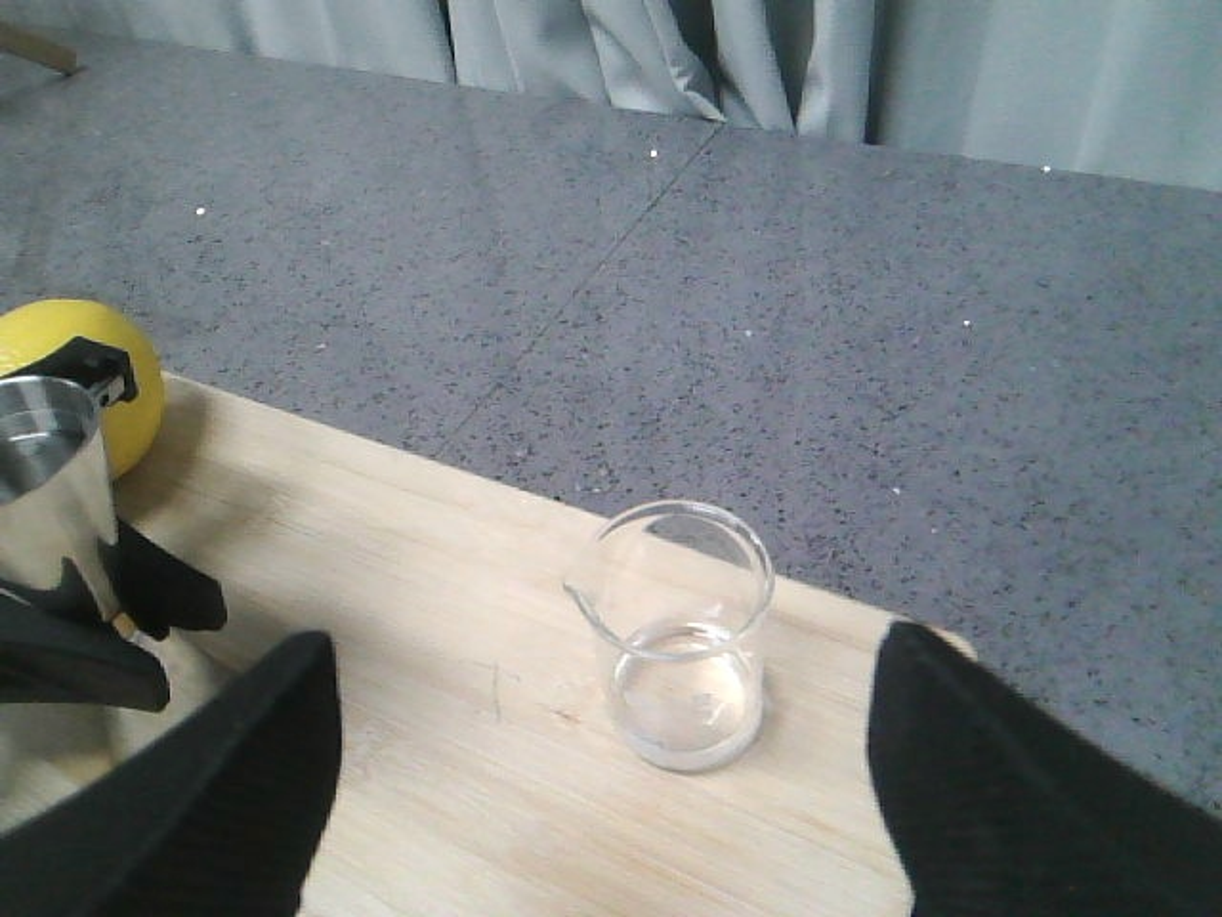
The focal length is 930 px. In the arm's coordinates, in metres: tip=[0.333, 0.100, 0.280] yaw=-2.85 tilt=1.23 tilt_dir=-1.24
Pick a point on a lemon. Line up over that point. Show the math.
Lemon: at (35, 329)
Spot straight below the gripper: below the image
Offset right in the image ≈ -0.209 m
Offset up in the image ≈ 0.212 m
Image right, in the arm's axes = (cos(yaw), sin(yaw)) = (cos(-2.85), sin(-2.85)) = (-0.958, -0.287)
Image up, in the arm's axes = (-sin(yaw), cos(yaw)) = (0.287, -0.958)
Move = offset right * image right + offset up * image up = -0.209 * (-0.958, -0.287) + 0.212 * (0.287, -0.958) = (0.261, -0.143) m
Target = tip + move = (0.333, 0.100) + (0.261, -0.143) = (0.594, -0.043) m
Length of the move = sqrt(0.261^2 + (-0.143)^2) = 0.298 m
Lined up before the move (within 0.02 m)? 0.298 >= 0.02, so no
